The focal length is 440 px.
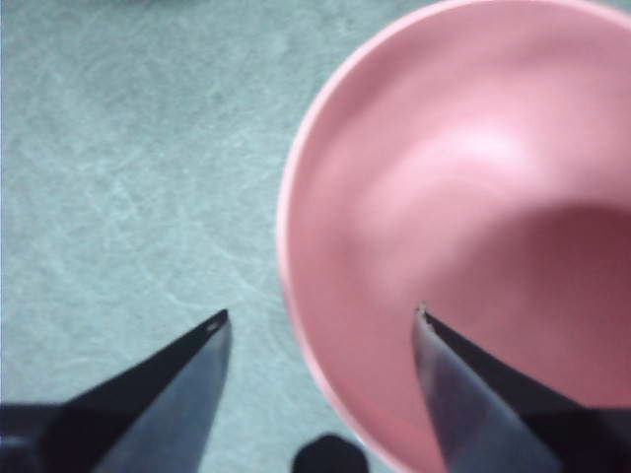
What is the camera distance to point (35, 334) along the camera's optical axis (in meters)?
0.208

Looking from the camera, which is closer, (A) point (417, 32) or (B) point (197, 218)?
(A) point (417, 32)

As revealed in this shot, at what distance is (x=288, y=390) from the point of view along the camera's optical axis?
217mm

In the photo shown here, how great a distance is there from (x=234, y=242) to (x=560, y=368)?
0.151 m

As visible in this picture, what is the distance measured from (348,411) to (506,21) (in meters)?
0.132

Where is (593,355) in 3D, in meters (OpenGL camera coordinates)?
(0.108, -0.048, -0.178)

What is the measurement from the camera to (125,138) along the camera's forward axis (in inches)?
8.14

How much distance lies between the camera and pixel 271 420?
21.7 cm

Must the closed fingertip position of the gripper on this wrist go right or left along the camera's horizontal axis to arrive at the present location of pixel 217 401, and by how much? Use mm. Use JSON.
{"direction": "left", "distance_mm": 28}

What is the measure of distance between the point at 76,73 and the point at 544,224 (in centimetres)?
22.4

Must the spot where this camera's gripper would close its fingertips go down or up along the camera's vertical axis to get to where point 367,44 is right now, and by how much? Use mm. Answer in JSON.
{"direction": "up", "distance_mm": 80}

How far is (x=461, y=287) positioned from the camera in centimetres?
20.7

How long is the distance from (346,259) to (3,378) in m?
0.171

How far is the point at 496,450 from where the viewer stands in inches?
3.34

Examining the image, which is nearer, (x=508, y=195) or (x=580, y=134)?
(x=580, y=134)

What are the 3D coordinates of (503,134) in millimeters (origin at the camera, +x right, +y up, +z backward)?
(79, 44, -196)

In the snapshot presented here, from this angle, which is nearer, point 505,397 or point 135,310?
point 505,397

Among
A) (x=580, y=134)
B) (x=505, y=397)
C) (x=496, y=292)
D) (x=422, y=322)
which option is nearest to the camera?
(x=505, y=397)

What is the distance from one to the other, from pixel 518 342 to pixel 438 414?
0.100m

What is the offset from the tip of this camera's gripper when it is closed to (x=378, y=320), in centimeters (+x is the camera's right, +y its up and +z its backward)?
(2.4, -1.1, -5.7)

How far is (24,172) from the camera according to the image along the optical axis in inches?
8.05

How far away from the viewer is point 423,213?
0.685ft

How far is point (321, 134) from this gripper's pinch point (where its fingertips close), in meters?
0.057

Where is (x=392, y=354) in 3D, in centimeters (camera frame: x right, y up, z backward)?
(2.8, -4.9, -18.2)

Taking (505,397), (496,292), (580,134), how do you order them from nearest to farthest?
(505,397) → (580,134) → (496,292)

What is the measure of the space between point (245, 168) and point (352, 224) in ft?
0.198

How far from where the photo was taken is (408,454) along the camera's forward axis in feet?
0.467
